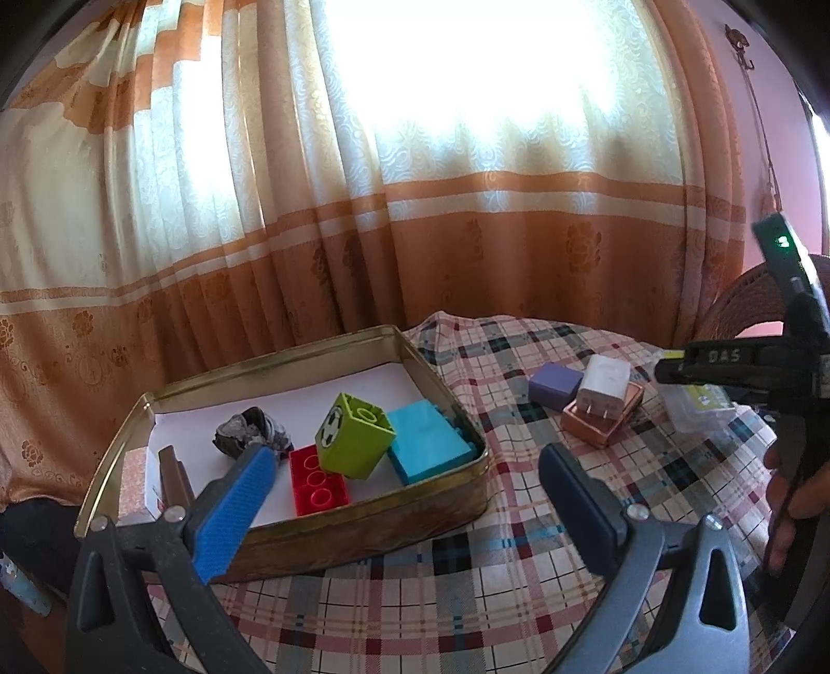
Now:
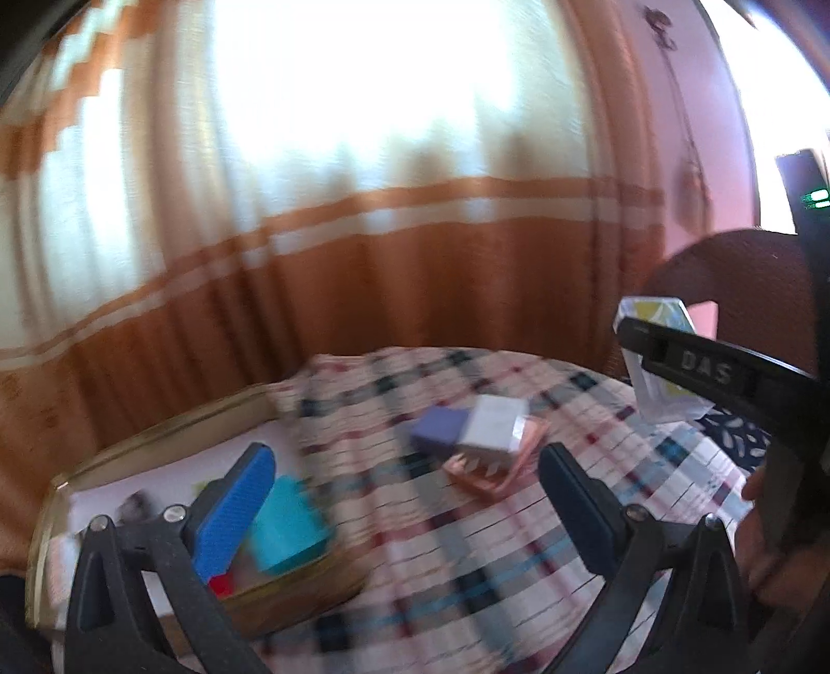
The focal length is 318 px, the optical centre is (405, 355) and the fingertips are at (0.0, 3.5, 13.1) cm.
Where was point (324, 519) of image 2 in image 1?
[469, 435]
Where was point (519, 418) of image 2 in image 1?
[627, 377]
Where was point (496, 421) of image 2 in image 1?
[609, 377]
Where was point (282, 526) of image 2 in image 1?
[428, 440]
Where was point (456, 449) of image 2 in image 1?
[576, 395]
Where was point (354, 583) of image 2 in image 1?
[482, 501]
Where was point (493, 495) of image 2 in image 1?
[601, 441]
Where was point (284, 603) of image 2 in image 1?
[421, 513]
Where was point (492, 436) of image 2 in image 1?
[607, 387]
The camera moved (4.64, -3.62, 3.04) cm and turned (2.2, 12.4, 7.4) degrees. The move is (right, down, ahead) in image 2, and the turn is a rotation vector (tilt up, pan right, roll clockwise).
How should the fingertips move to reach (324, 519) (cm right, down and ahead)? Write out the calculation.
Same point in image 1: (469, 435)
Lens distortion: too large to triangulate
Estimated depth ~ 14.8 cm
Right of the camera ~ -4.3 cm
Down from the camera ~ 8.7 cm
Offset = (right, down, depth) - fingertips = (-4.3, 8.7, 14.8) - (0.0, 3.5, 13.1) = (-4.3, 5.2, 1.7) cm
Between the fingers? no
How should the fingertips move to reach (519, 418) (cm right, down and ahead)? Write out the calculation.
Same point in image 1: (627, 377)
Lens distortion: too large to triangulate
Estimated depth ~ 19.6 cm
Right of the camera ~ 7.4 cm
Down from the camera ~ 4.1 cm
Offset = (right, down, depth) - fingertips = (7.4, 4.1, 19.6) - (0.0, 3.5, 13.1) = (7.4, 0.6, 6.5) cm
Between the fingers? no
